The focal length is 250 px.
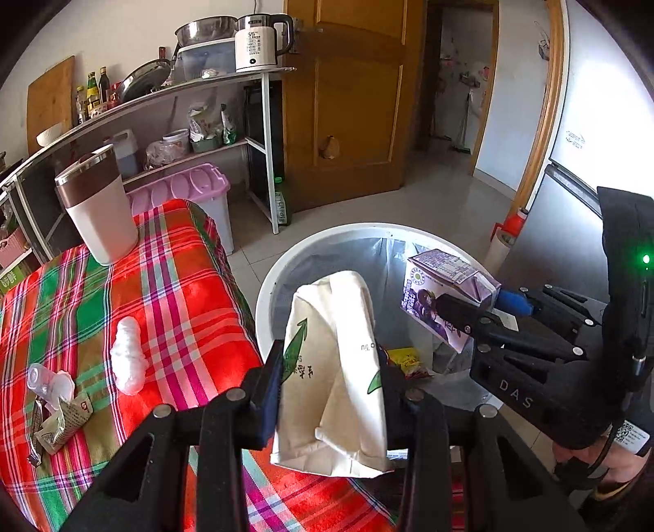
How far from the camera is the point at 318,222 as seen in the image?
47.51 inches

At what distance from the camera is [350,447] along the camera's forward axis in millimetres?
69

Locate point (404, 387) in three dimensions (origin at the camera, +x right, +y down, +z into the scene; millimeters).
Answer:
(29, 38, 80)

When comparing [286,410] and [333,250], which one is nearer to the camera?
[286,410]

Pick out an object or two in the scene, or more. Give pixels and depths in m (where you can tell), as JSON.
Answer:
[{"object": "crumpled paper bag", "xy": [334, 368], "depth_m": 0.094}, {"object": "torn wrapper", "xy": [61, 421]}, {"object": "small clear plastic cup", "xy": [48, 382]}, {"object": "white wad", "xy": [126, 355], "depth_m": 0.130}, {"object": "table", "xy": [184, 294], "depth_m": 0.207}]

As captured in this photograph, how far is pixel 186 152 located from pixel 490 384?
1.215 metres

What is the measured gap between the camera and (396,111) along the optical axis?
109.8cm

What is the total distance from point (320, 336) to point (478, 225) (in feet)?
5.203

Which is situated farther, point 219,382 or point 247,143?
point 247,143

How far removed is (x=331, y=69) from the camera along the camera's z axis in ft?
2.648

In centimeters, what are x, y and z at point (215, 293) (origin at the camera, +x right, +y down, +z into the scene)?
(-9.7, 1.1, 21.2)

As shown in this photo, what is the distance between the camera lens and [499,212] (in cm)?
150.2

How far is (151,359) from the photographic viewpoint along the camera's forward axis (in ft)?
0.514

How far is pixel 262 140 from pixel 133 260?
917 mm

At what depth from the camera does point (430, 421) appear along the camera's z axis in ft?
0.199

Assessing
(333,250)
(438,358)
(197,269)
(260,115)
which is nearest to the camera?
(197,269)

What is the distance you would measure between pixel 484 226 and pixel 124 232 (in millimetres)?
1681

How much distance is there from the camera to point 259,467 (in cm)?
11.7
